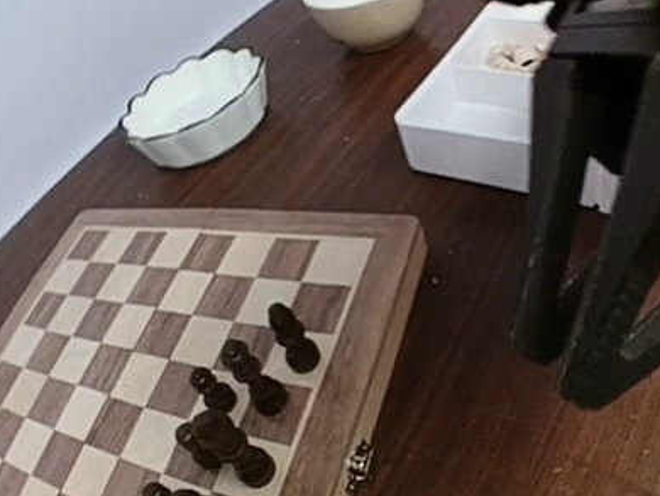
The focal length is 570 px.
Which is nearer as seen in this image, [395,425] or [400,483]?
[400,483]

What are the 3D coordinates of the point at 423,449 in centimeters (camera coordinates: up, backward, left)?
(-9.3, -25.0, -4.3)

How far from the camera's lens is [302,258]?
0.324 metres

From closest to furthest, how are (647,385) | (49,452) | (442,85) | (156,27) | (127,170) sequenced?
(647,385)
(49,452)
(442,85)
(127,170)
(156,27)

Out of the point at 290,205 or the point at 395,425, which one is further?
the point at 290,205

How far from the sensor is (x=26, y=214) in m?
0.531

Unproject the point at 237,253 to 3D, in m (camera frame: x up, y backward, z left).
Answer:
(-0.003, -0.344, 0.056)

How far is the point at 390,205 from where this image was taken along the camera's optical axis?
0.367m

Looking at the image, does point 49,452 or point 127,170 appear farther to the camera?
point 127,170

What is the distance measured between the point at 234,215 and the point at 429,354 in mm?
159

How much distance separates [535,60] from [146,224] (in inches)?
12.44

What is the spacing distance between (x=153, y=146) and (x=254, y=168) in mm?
89

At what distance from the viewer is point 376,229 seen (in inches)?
12.65

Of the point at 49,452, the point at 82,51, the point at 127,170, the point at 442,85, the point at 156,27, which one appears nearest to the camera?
the point at 49,452

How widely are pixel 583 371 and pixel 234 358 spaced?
0.151 meters

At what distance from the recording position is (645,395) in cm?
22.9

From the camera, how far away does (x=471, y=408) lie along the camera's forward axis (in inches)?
10.10

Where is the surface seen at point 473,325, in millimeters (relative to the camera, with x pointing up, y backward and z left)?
(-40, -287, -74)

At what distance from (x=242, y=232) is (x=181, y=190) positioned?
12.9 centimetres

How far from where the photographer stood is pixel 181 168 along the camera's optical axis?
0.482 m

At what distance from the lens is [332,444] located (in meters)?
0.241

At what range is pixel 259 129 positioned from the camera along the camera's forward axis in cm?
48.4

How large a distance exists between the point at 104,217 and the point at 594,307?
1.279ft
